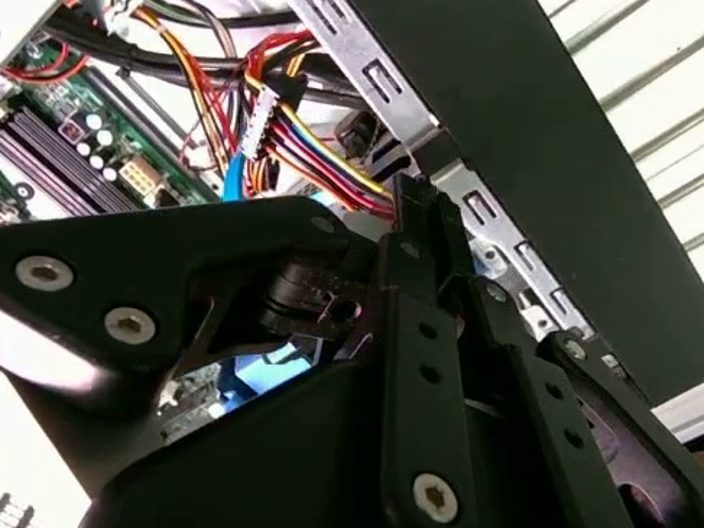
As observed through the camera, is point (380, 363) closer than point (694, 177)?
Yes

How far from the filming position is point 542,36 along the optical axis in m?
0.139

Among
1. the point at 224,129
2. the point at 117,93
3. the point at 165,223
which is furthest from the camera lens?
the point at 117,93

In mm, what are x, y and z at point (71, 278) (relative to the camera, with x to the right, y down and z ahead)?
(-36, 2, 74)

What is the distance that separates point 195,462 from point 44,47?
11.90 inches

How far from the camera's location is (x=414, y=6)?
0.449 feet

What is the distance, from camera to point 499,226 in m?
0.172

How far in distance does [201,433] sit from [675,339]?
6.80 inches

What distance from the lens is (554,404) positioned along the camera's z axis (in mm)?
91

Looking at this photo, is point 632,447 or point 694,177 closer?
point 632,447

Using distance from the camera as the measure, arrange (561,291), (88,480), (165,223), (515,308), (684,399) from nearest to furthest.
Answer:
1. (88,480)
2. (165,223)
3. (515,308)
4. (561,291)
5. (684,399)

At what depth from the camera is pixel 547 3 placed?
29.4 centimetres

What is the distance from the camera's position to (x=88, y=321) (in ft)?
0.228

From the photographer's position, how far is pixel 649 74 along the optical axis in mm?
311

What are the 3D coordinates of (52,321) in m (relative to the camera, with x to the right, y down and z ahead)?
(-0.034, 0.007, 0.067)

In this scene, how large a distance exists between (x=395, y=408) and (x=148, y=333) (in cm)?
3.3

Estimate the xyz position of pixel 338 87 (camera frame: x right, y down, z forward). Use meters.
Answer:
(-0.005, -0.076, 0.245)

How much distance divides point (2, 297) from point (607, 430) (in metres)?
0.102

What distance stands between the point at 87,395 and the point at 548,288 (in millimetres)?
149

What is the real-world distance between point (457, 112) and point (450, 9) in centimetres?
2.6

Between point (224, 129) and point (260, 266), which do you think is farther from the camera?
point (224, 129)

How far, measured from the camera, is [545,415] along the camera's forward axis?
0.087 metres

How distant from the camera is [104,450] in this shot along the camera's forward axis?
70mm
